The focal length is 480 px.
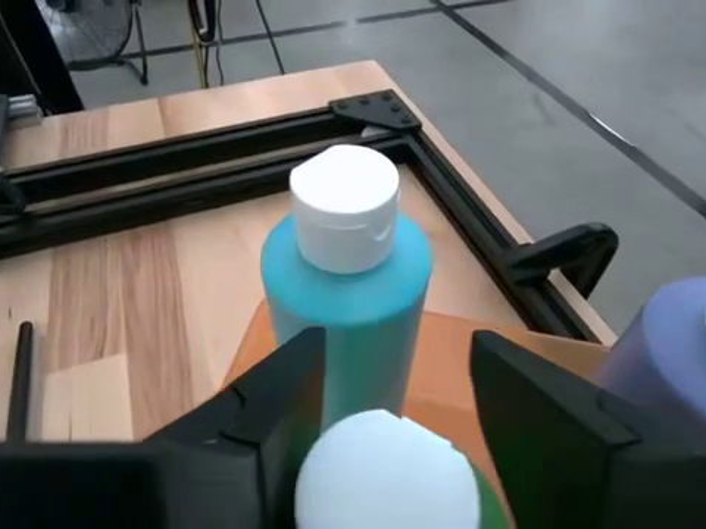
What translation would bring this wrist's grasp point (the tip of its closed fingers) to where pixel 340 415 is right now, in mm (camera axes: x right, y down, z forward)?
(-15, 34, 61)

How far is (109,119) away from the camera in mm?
442

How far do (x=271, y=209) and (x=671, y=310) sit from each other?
0.282 meters

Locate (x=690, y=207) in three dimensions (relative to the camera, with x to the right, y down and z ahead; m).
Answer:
(1.177, -0.197, 1.651)

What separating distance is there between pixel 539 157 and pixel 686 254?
613 mm

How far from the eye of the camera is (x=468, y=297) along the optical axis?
0.996 ft

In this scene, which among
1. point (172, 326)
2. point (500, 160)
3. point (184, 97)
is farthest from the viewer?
point (500, 160)

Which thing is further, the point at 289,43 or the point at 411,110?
the point at 289,43

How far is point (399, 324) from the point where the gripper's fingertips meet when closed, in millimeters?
27

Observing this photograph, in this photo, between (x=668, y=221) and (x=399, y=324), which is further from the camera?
(x=668, y=221)

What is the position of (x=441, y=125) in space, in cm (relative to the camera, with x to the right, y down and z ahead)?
(36.9, -57.7, 199.0)

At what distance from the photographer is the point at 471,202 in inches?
13.29

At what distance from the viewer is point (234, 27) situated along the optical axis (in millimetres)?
2624

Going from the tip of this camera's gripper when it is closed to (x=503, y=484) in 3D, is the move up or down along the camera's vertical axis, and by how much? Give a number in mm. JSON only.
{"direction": "down", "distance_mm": 21}

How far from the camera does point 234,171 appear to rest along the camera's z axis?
362mm

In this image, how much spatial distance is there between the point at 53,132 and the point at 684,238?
176.2 cm

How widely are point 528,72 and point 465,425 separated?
7.982 ft

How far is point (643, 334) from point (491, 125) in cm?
202.3

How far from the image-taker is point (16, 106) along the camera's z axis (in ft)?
1.389

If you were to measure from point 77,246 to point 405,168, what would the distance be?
25.2cm

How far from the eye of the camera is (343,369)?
0.144 m

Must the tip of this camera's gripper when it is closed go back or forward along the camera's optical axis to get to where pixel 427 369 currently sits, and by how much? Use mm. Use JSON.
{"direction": "forward", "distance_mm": 131}

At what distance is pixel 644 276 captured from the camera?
1.441 meters

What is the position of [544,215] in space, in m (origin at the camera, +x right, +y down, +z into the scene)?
(0.653, -0.167, 1.623)

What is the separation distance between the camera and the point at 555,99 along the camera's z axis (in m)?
2.138

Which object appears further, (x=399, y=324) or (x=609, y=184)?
(x=609, y=184)

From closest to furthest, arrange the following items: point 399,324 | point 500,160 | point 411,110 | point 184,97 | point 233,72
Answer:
point 399,324 < point 411,110 < point 184,97 < point 500,160 < point 233,72
